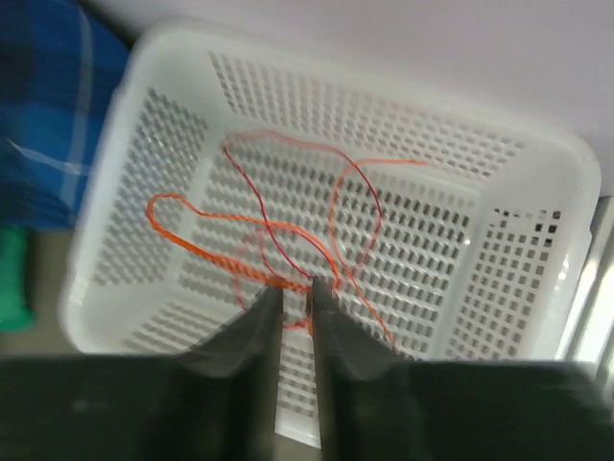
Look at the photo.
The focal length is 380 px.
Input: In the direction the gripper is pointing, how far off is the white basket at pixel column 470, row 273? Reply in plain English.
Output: The along-axis distance from the fingertips to the white basket at pixel column 470, row 273 works out to 4.5 in.
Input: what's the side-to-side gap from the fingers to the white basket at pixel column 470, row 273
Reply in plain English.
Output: Seen from the wrist camera, the white basket at pixel column 470, row 273 is offset from the fingertips by 6.1 in to the right.
